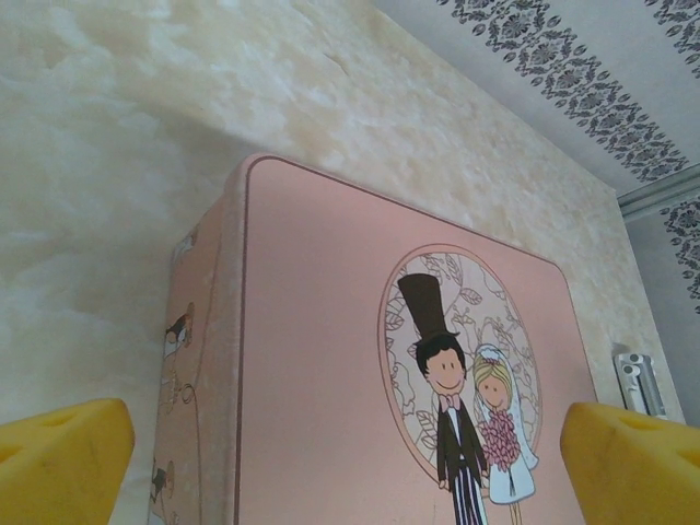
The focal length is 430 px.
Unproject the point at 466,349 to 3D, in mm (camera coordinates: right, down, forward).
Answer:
(59, 39, 204)

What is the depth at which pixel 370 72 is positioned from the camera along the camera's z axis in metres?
0.391

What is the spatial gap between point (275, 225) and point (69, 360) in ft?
0.349

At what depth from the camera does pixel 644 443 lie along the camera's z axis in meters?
0.072

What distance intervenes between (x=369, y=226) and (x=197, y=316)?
0.081 m

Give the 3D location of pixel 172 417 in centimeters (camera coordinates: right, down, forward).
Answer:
(-6.9, 6.1, 17.2)

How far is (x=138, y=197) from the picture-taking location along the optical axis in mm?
220

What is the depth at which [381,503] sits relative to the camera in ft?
0.481

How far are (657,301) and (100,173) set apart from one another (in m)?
0.822

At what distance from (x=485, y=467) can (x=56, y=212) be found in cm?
22.2

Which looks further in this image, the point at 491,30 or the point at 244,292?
the point at 491,30

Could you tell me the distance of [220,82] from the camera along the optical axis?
0.279 m

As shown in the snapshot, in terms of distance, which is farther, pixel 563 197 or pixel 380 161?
pixel 563 197

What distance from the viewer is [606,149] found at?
661 millimetres

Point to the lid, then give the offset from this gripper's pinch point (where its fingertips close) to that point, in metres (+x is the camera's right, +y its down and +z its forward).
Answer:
(328, 361), offset (-0.006, 0.000, 0.059)

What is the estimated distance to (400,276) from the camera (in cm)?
19.2

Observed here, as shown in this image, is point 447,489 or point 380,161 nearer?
point 447,489

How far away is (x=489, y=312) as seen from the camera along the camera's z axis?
0.225 metres
